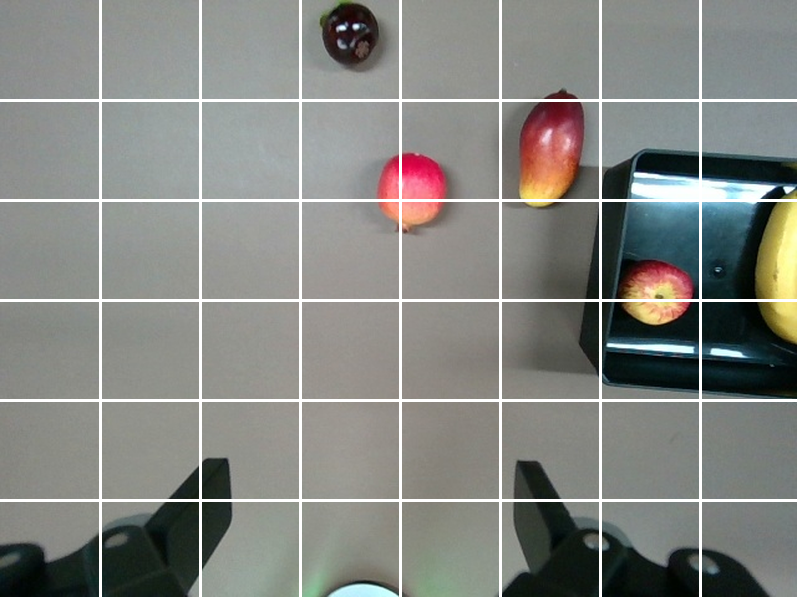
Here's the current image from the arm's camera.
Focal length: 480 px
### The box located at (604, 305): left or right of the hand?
right

